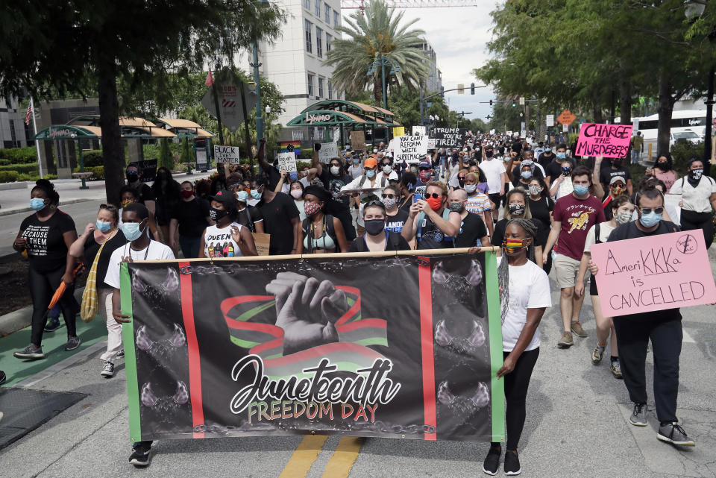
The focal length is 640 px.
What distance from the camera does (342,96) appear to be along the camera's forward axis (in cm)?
7481

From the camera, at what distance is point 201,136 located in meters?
39.2

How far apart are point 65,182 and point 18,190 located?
20.4ft

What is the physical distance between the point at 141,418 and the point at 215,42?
837cm

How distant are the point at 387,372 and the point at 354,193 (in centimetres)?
739

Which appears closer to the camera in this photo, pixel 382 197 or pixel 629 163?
pixel 382 197

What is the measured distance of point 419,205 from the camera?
6.07 metres

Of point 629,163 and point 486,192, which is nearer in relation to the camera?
point 486,192

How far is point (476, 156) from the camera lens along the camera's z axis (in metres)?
20.3

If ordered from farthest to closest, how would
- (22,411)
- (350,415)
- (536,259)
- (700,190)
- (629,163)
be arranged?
(629,163), (700,190), (536,259), (22,411), (350,415)

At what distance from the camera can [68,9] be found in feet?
25.2

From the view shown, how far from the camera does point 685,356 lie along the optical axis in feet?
20.8

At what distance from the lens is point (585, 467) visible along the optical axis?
419cm

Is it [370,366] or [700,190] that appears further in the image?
[700,190]

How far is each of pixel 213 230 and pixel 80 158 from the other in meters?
33.9

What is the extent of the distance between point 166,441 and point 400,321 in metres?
2.01

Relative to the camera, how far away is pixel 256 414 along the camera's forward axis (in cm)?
437

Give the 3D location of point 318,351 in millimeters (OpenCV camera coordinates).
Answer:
(-269, 758, 4340)

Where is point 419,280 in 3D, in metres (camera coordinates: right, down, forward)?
(0.40, 0.27, 4.24)

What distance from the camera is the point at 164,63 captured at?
10.8 m

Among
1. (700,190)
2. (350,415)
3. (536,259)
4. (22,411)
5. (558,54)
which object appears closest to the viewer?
(350,415)

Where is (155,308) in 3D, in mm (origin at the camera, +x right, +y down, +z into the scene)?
(-1396, 478, 4445)

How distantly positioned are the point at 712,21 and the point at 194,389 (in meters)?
12.4
